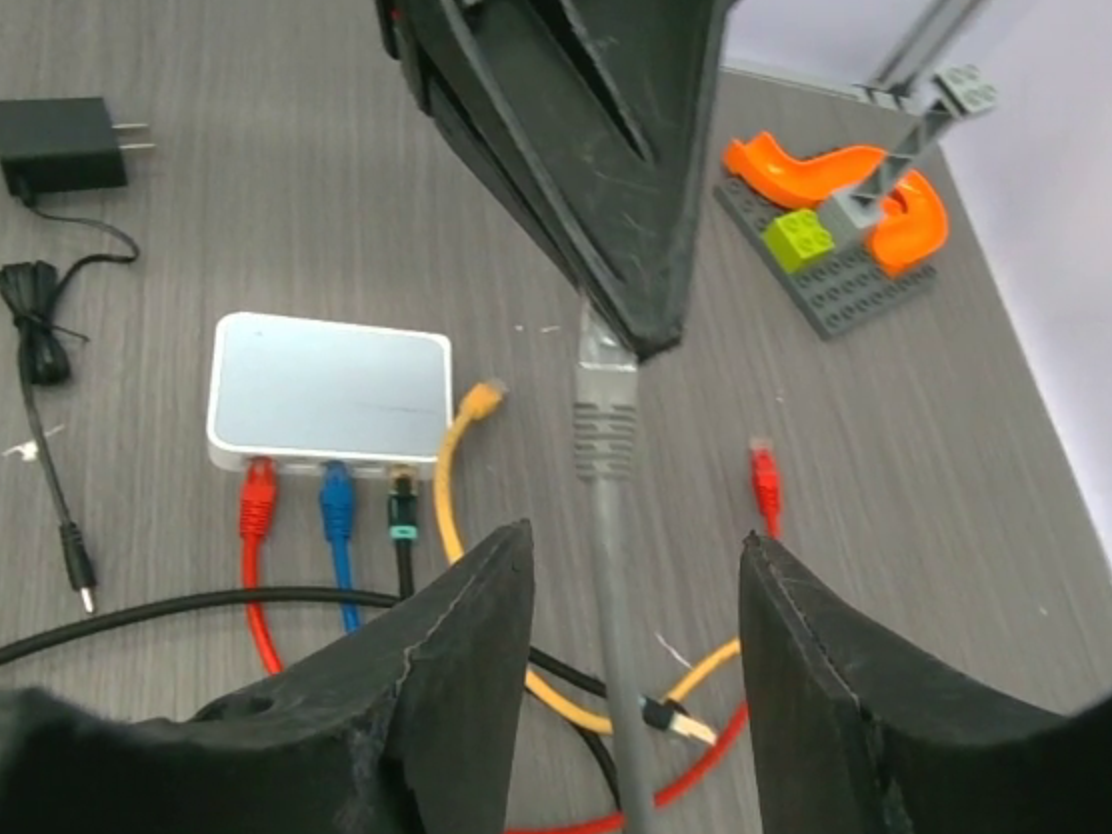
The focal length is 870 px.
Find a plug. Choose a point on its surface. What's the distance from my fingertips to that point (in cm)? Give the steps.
Where the fingertips would meet: at (626, 549), depth ≈ 14.9 cm
Plug: at (59, 147), depth ≈ 38.7 cm
Ahead = object depth − fingertip depth = 38.7 − 14.9 = 23.8 cm
Right of the fingertips ≈ -26.2 cm
Down from the fingertips ≈ -15.4 cm
Distance = √(ahead² + right² + down²) = √(23.8² + (-26.2)² + (-15.4)²) = 38.6 cm
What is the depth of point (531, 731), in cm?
38.0
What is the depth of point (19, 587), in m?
0.328
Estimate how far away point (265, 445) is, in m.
0.367
